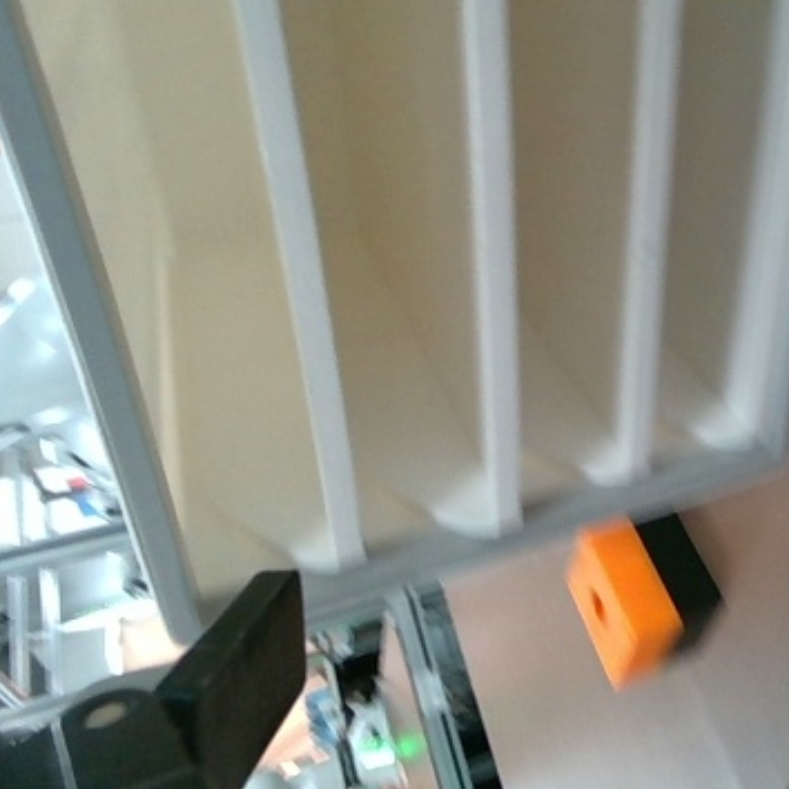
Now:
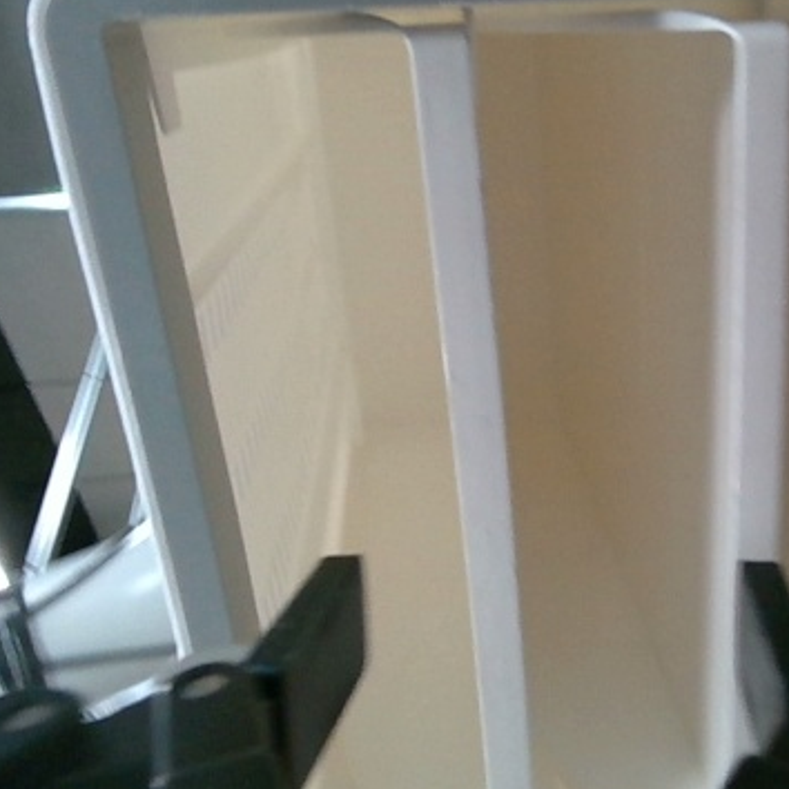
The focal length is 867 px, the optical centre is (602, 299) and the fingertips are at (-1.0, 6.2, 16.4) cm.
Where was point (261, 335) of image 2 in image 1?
[92, 147]
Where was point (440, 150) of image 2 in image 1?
out of view
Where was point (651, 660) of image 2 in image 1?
[444, 402]
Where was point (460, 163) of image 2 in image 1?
[264, 3]
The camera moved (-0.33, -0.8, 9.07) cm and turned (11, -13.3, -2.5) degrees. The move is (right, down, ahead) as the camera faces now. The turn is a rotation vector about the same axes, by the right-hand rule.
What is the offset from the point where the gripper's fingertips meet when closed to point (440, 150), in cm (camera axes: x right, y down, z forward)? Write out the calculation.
Same point in image 1: out of view, so can't triangulate
Estimated depth: about 16.8 cm
Right of the camera = (x - centre x) * depth / focal length = (440 - 602) * 16.8 / 867 = -3.1 cm
Down from the camera = (y - centre y) * depth / focal length = (150 - 299) * 16.8 / 867 = -2.9 cm
From the fingertips = (right, down, depth) - fingertips = (-3.1, -2.9, 16.8) - (-1.0, 6.2, 16.4) = (-2.1, -9.1, 0.4) cm
If I closed now, would that point be between the fingertips? no
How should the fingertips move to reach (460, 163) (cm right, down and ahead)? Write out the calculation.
Same point in image 1: (264, 3)
Lens distortion: small
With the camera's turn undone = (264, 3) rotated by (-11, 13.3, 2.5) degrees = (498, 183)
Disparity in x = 498 - 460 = 38 px
Pixels from centre = 498 - 602 = -104 px
Depth = (focal length * move right - pixels from centre * move ahead) / disparity = (867 * (-0.33) - (-104) * 9.07) / 38 = (-286.11 - (-943.28)) / 38 = 657.17 / 38 = 17.3 cm
Right of the camera = (x - centre x) * depth / focal length = (460 - 602) * 17.3 / 867 = -2.8 cm
Down from the camera = (y - centre y) * depth / focal length = (163 - 299) * 17.3 / 867 = -2.7 cm
From the fingertips = (right, down, depth) - fingertips = (-2.8, -2.7, 17.3) - (-1.0, 6.2, 16.4) = (-1.8, -8.9, 0.9) cm
If I closed now, would that point be between the fingertips? no
